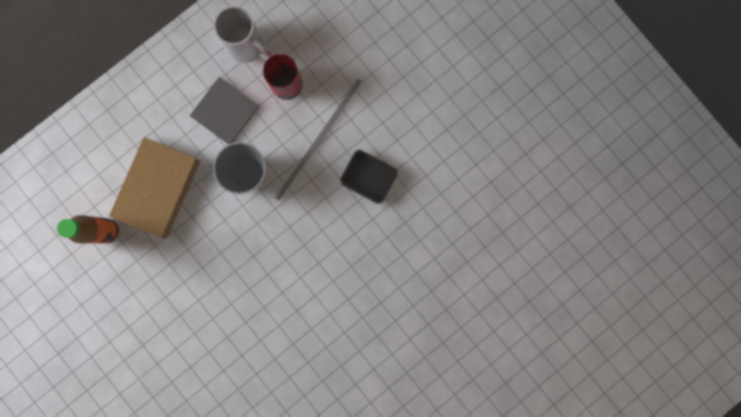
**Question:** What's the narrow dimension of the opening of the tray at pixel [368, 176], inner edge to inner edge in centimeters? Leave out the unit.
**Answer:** 6.3

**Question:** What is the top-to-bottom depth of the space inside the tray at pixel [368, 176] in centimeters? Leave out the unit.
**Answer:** 1.6

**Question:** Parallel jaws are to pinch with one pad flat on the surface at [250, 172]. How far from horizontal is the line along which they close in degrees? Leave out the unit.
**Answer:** 90

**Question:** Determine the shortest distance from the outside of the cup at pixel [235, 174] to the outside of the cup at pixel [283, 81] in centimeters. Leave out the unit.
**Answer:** 10.3

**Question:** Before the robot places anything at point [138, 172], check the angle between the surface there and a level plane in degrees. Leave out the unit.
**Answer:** 0

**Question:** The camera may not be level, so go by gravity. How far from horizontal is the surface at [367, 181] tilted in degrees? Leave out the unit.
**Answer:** 0

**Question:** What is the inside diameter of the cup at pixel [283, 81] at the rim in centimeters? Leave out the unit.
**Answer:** 5.7

